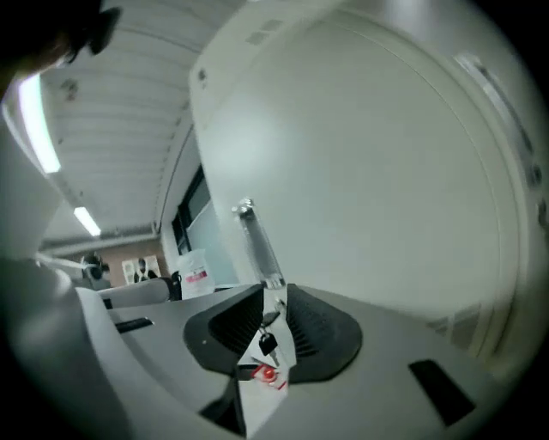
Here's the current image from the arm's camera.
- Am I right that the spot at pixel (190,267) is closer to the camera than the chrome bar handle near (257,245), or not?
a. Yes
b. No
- b
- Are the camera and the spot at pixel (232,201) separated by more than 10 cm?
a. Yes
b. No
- a
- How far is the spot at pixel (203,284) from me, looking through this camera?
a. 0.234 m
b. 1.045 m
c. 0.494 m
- b
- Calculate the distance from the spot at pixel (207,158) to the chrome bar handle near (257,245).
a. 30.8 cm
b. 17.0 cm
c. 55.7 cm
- b
